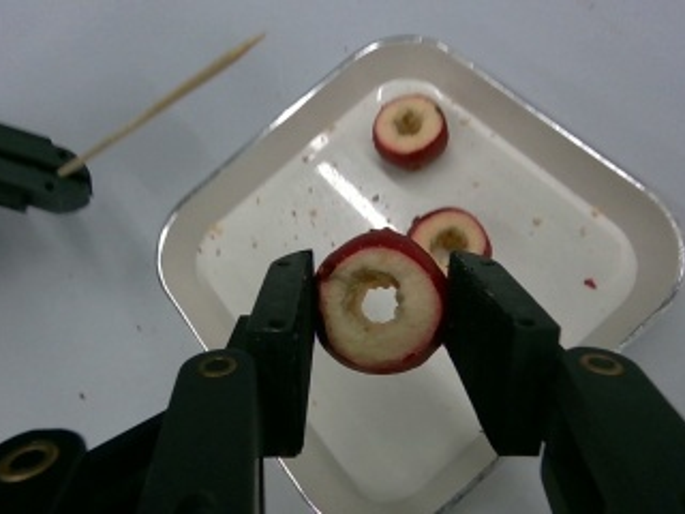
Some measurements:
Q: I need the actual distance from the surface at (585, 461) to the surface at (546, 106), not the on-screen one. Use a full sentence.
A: The Euclidean distance from the surface at (585, 461) to the surface at (546, 106) measures 16.7 cm.
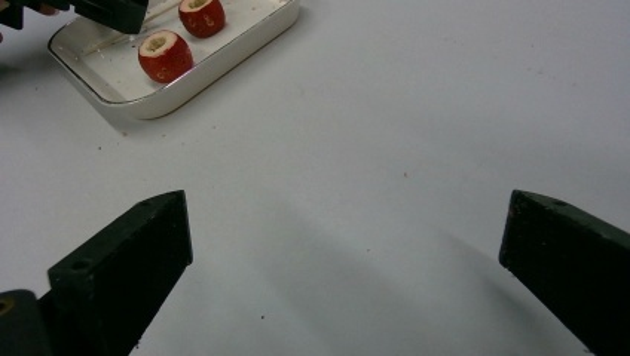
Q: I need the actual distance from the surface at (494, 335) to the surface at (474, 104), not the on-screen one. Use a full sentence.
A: The Euclidean distance from the surface at (494, 335) to the surface at (474, 104) measures 10.0 cm.
